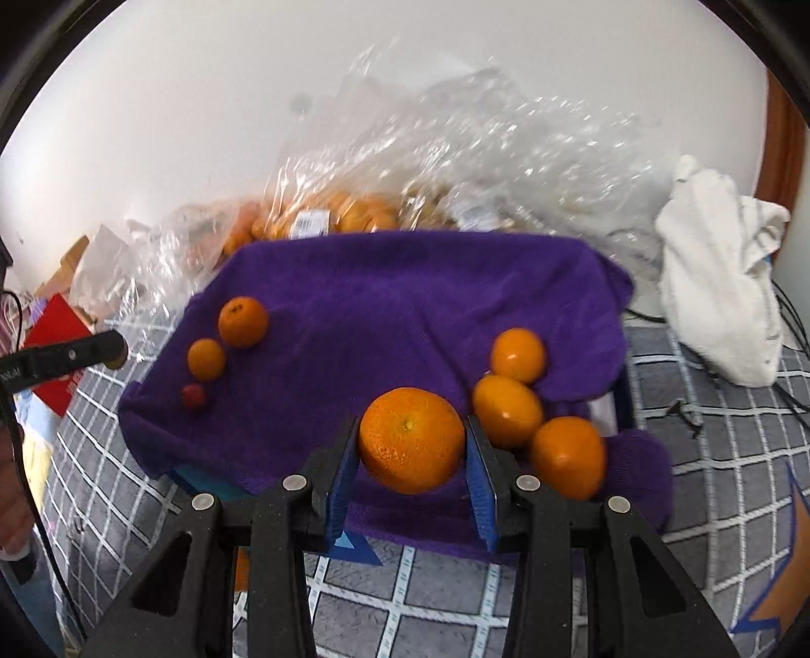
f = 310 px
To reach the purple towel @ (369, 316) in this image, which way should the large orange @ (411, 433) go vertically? up
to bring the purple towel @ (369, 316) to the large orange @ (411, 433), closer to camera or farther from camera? closer
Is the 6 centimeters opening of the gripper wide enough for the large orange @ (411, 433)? yep
